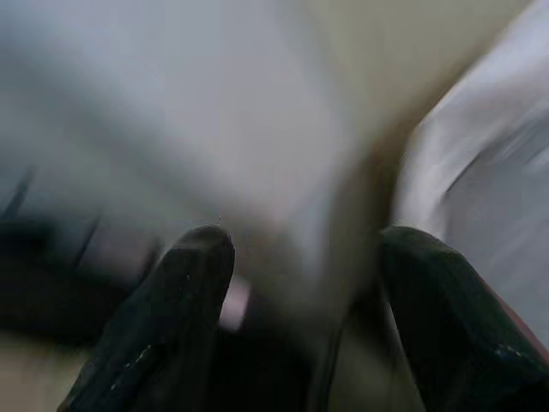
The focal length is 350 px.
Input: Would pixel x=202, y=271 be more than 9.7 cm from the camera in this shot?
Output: No.
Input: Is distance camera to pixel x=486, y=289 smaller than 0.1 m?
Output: Yes.
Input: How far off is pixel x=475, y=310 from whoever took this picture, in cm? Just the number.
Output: 6.1
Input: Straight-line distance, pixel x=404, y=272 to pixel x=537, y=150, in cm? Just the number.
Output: 28.8
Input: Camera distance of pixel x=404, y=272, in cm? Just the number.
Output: 8.3
